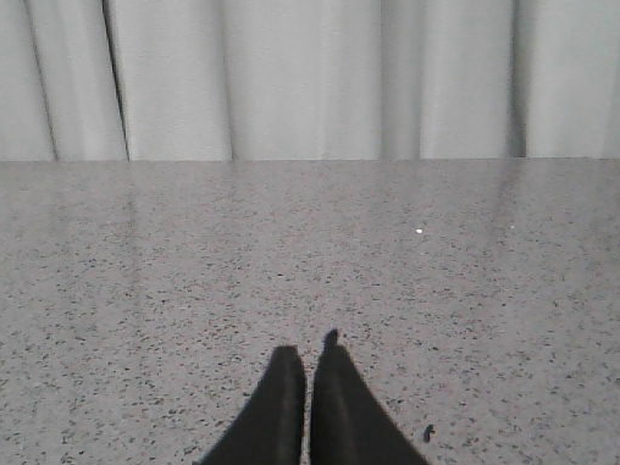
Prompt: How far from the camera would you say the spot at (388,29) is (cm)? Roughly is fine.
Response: Estimated at 61 cm.

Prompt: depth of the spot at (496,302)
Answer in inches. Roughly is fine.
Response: About 14 in from the camera.

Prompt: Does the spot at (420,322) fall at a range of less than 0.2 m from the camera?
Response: no

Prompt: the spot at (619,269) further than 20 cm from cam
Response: yes

